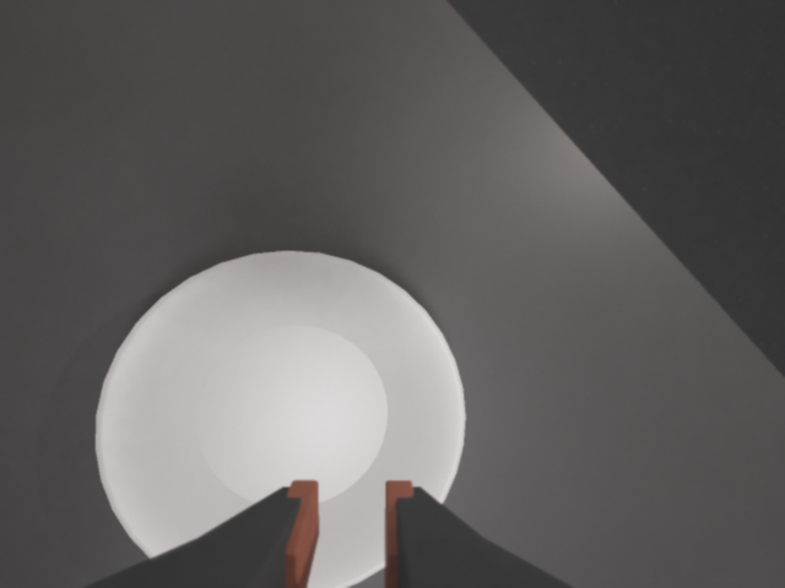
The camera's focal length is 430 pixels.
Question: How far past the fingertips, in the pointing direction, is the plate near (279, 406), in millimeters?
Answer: roughly 111 mm

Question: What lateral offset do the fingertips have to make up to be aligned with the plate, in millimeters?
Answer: 46 mm to the left

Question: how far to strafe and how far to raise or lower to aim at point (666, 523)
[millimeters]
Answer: 183 mm to the right, 109 mm down

